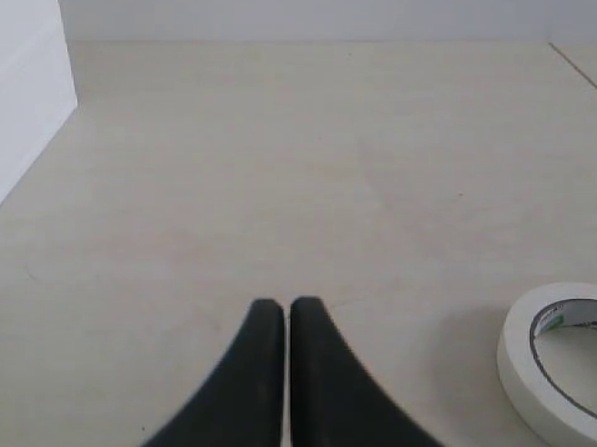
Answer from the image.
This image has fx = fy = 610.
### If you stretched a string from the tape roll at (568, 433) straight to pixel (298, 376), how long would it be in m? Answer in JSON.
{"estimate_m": 0.214}

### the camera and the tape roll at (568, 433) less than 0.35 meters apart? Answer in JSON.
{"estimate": true}

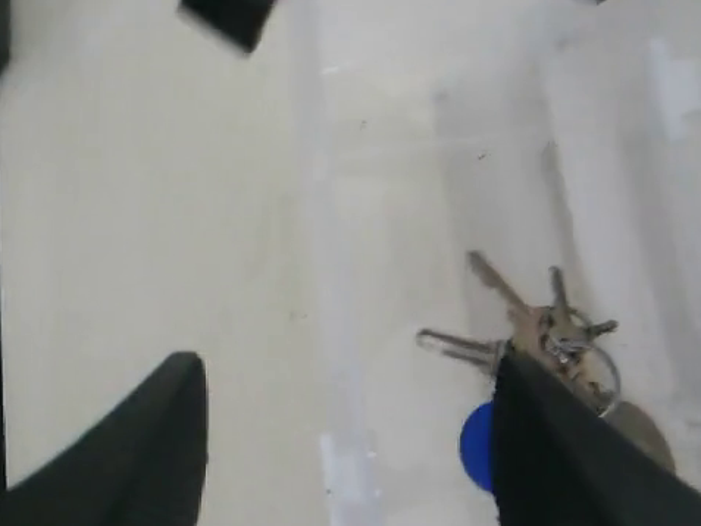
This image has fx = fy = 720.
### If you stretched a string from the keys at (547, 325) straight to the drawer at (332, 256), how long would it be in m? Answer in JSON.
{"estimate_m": 0.111}

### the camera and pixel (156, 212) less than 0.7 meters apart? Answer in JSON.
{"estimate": true}

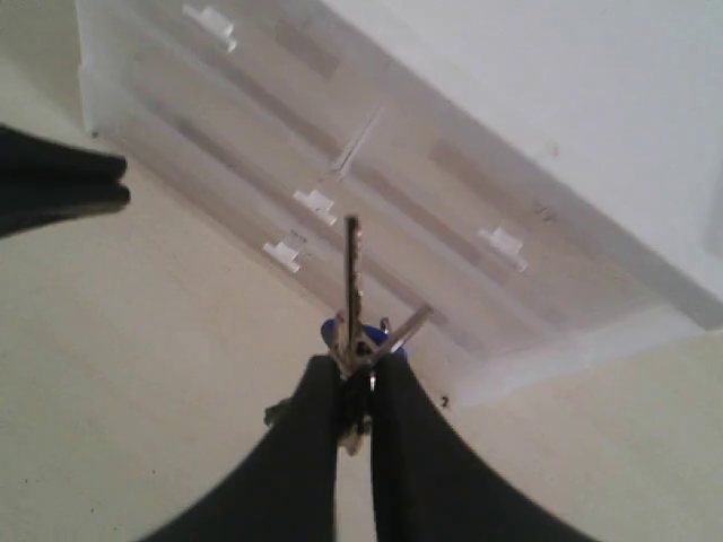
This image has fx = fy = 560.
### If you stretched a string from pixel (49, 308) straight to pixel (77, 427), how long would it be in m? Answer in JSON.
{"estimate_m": 0.078}

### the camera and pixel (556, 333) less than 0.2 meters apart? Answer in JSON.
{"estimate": false}

